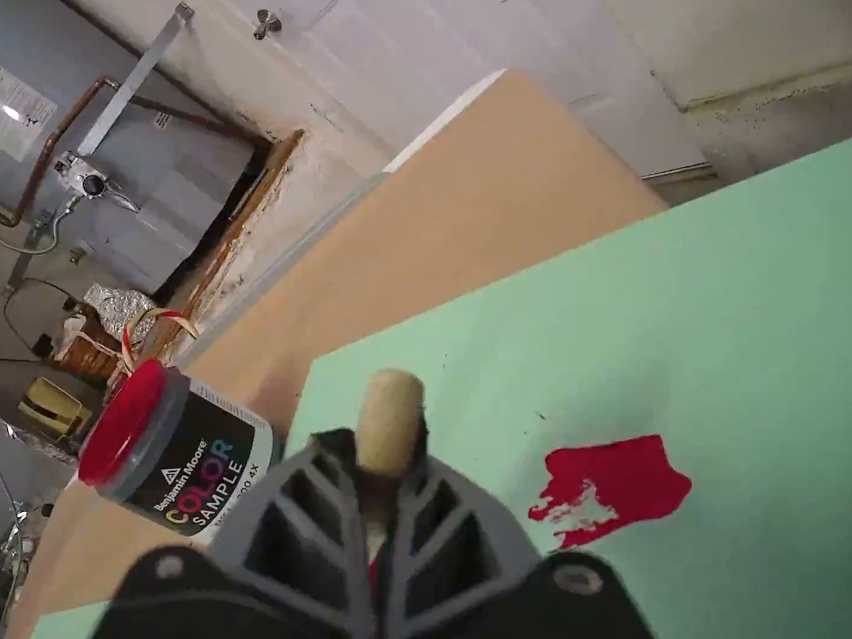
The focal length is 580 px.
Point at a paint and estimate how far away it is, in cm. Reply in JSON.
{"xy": [601, 488], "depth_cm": 15.3}
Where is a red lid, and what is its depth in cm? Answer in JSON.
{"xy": [123, 423], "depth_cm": 27.0}
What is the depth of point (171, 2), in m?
1.502
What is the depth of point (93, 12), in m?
1.695
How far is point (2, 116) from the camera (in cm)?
147.0
